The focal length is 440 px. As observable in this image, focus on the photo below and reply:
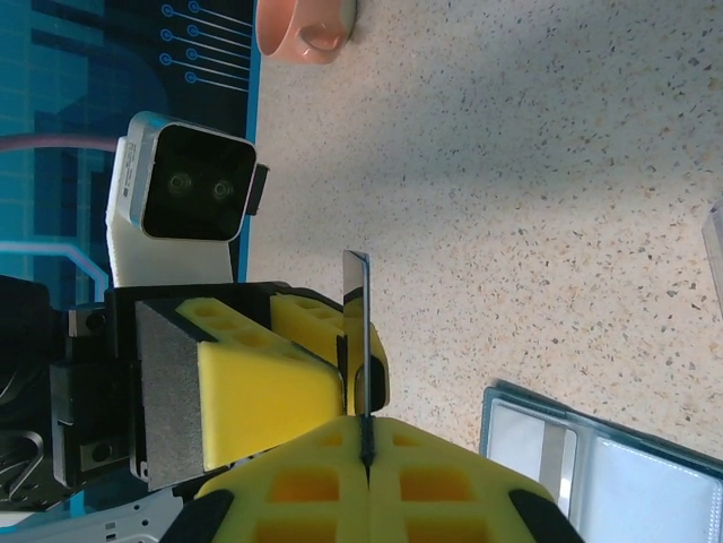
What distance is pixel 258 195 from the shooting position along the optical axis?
189 millimetres

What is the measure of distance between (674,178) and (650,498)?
16.0 centimetres

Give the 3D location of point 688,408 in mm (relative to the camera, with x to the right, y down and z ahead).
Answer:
(159, 65, 213)

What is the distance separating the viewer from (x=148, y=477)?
14.0cm

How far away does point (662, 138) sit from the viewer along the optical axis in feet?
0.74

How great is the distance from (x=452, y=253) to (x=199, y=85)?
1.949 ft

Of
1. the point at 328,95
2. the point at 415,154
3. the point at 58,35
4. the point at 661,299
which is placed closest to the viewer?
the point at 661,299

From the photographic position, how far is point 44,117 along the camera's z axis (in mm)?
624

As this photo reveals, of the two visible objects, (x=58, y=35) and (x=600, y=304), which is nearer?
(x=600, y=304)

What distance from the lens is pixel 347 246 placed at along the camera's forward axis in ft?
1.56

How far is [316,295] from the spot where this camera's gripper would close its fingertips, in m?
0.10

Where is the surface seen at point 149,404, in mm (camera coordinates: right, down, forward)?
(-66, 40, 137)

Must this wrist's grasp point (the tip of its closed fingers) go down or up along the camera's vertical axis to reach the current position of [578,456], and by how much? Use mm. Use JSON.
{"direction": "down", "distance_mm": 68}

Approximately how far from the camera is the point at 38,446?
8.64 inches

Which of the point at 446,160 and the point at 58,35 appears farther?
the point at 58,35

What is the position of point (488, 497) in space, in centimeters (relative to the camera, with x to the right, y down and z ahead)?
(1.7, 3.1, 6.1)

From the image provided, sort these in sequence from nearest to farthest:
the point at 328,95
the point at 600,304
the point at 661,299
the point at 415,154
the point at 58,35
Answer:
1. the point at 661,299
2. the point at 600,304
3. the point at 415,154
4. the point at 328,95
5. the point at 58,35

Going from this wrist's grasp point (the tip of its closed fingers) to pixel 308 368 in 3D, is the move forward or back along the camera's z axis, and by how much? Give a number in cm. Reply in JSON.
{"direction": "forward", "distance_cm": 2.6}

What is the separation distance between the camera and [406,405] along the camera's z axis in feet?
1.28

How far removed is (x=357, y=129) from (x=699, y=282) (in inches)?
13.47

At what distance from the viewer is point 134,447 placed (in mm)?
153

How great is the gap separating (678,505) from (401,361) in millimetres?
223

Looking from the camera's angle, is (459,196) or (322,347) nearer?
(322,347)

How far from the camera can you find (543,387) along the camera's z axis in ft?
0.91

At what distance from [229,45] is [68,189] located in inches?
13.80

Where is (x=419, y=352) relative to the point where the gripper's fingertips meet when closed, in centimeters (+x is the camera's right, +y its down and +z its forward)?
(4.7, 3.0, 28.3)

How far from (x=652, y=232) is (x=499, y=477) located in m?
0.21
